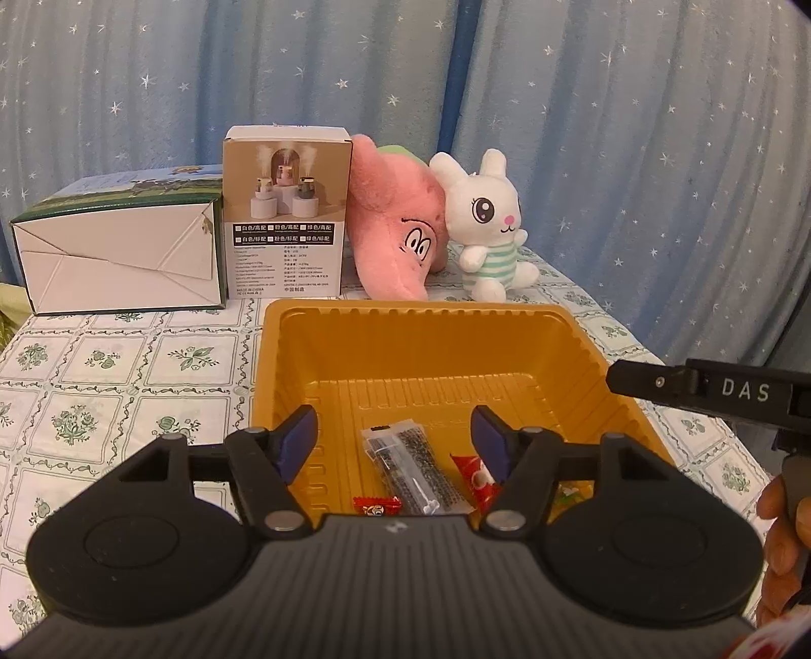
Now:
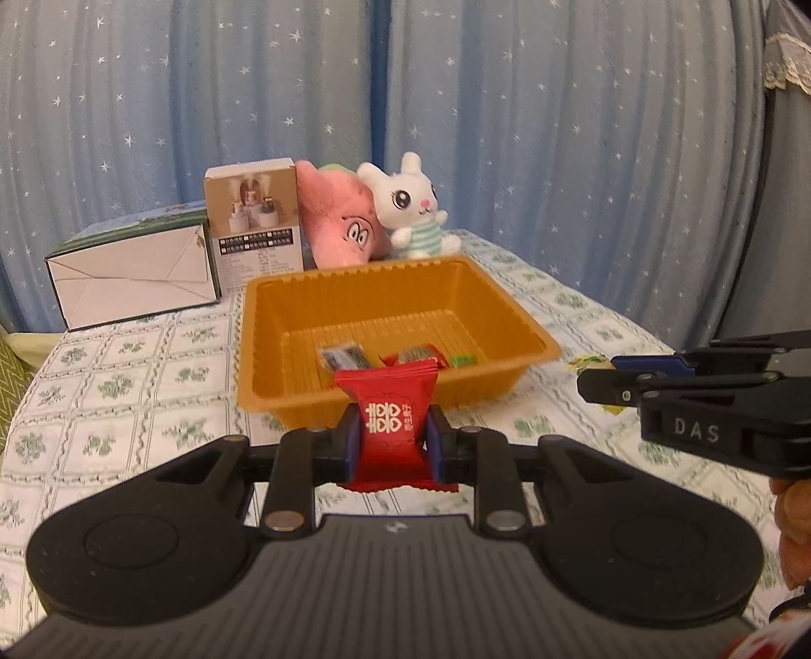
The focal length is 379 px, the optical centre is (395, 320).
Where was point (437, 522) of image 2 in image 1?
on the gripper
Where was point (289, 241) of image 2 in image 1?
[328, 240]
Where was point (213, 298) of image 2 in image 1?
[217, 301]
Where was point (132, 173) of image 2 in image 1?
[145, 119]
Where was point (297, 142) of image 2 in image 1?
[350, 111]
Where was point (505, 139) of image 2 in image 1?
[588, 153]
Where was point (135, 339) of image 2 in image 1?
[108, 346]
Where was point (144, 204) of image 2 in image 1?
[154, 158]
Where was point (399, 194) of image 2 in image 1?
[482, 203]
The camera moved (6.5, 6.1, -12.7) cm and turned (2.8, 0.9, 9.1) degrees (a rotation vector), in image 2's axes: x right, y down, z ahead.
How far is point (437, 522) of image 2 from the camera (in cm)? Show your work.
Same point in image 1: it moves with the camera, so can't triangulate
Depth: about 6.0 cm
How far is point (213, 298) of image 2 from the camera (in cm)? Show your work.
Same point in image 1: (217, 301)
Lens distortion: too large to triangulate
Depth: about 50.1 cm
